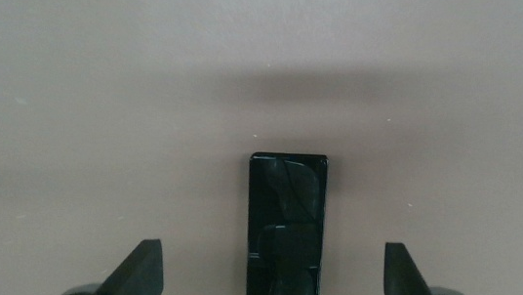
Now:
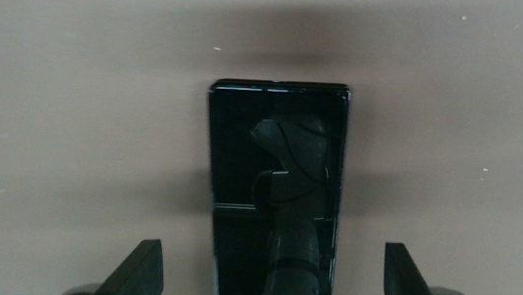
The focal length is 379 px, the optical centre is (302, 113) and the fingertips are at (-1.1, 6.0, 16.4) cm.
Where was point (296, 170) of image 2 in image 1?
[296, 204]
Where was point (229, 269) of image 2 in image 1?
[255, 267]
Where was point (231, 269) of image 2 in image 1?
[256, 267]
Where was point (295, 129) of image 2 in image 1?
[295, 166]
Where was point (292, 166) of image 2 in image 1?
[294, 201]
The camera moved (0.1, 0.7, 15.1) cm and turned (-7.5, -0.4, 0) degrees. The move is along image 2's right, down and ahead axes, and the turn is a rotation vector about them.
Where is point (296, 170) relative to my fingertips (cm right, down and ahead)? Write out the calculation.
Same point in image 1: (296, 204)
Lens distortion: small
With the camera's turn undone = (296, 204) rotated by (7.5, 0.4, 0) degrees = (299, 153)
Shift in y = 153 − 170 = -17 px
Pixels from centre = 153 − 113 = 40 px
Depth = (focal length × move down − pixels from centre × move ahead) ÷ shift = (379 × 0.7 − 40 × 15.1) ÷ (-17) = (265.3 − 604) ÷ (-17) = -338.7 ÷ (-17) = 19.9 cm
Right of the camera = (x − centre x) × depth ÷ focal length = (296 − 302) × 19.9 ÷ 379 = -0.3 cm
Down from the camera = (y − centre y) × depth ÷ focal length = (170 − 113) × 19.9 ÷ 379 = 3.0 cm
Offset = (right, down, depth) − fingertips = (-0.3, 3.0, 19.9) − (-1.1, 6.0, 16.4) = (0.8, -3.0, 3.5) cm
Is that point where the fingertips would close? no
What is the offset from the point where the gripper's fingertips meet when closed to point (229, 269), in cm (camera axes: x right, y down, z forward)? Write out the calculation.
Same point in image 1: (255, 267)
Lens distortion: small
With the camera's turn undone = (255, 267) rotated by (7.5, 0.4, 0) degrees = (260, 212)
Shift in y = 212 − 269 = -57 px
Pixels from centre = 212 − 113 = 99 px
Depth = (focal length × move down − pixels from centre × move ahead) ÷ shift = (379 × 0.7 − 99 × 15.1) ÷ (-57) = (265.3 − 1494.9) ÷ (-57) = -1229.6 ÷ (-57) = 21.6 cm
Right of the camera = (x − centre x) × depth ÷ focal length = (229 − 302) × 21.6 ÷ 379 = -4.2 cm
Down from the camera = (y − centre y) × depth ÷ focal length = (269 − 113) × 21.6 ÷ 379 = 8.9 cm
Offset = (right, down, depth) − fingertips = (-4.2, 8.9, 21.6) − (-1.1, 6.0, 16.4) = (-3.1, 2.9, 5.2) cm
Is that point where the fingertips would close? no
